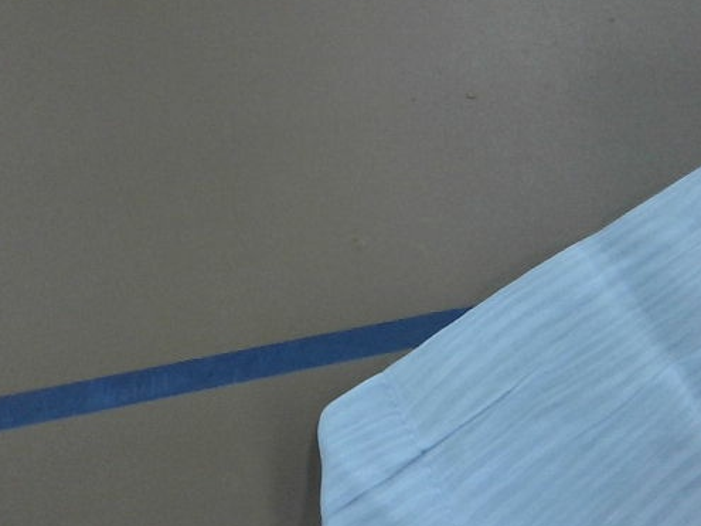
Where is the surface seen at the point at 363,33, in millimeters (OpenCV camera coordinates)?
(5, -83, 244)

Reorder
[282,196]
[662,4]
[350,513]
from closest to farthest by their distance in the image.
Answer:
[350,513] < [282,196] < [662,4]

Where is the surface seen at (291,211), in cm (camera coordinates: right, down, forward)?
(-2.0, -1.7, 21.8)

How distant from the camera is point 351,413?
0.193 m

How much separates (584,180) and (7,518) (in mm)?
210

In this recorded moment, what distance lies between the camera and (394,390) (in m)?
0.196

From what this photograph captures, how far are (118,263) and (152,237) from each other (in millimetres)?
13

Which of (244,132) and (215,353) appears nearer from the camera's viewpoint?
(215,353)

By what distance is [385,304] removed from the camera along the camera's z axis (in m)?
0.211

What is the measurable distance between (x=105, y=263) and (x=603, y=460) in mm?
164

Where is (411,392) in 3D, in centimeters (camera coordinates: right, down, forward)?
(1.8, 3.9, 19.7)

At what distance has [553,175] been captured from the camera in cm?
23.2

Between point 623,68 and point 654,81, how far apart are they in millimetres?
12

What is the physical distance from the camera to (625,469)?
0.196 meters

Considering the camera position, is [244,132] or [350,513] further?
[244,132]

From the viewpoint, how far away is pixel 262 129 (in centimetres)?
22.7

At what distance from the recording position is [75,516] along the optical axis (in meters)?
0.181

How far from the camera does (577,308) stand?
212 millimetres

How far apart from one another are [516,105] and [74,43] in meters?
0.157

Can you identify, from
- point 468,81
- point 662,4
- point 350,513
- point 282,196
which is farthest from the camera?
point 662,4

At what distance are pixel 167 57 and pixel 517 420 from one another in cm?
16.9

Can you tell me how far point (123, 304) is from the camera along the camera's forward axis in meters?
0.202

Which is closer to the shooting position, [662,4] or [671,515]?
[671,515]
